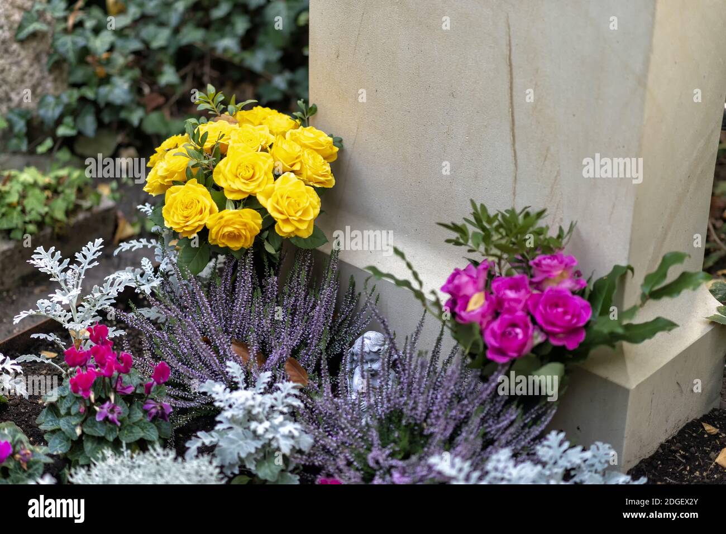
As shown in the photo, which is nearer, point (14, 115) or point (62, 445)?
point (62, 445)

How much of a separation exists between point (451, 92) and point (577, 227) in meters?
0.61

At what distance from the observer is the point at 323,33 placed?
2910mm

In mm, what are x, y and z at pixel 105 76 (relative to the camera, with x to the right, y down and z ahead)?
(-1533, -1139, 4711)

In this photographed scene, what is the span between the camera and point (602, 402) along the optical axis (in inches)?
88.5

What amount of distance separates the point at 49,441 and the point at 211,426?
0.52 meters

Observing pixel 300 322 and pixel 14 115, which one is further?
pixel 14 115

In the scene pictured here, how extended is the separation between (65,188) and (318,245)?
5.94 ft

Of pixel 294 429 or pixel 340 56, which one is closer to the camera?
pixel 294 429

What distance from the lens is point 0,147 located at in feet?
14.6

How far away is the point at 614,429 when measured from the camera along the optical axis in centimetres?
225

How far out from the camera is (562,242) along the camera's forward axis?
2.27 m

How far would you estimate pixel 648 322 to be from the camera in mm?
2090

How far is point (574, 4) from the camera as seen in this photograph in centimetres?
213

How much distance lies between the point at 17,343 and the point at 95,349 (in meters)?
0.98

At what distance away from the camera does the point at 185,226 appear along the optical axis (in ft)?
8.48

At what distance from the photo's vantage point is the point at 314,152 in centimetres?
278

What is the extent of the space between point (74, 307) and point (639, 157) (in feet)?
6.32

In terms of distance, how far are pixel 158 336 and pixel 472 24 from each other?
1468 mm

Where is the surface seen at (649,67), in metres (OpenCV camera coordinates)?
(0.73, -0.51, 2.00)

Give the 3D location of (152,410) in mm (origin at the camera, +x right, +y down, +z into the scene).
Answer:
(-626, 426, 2348)
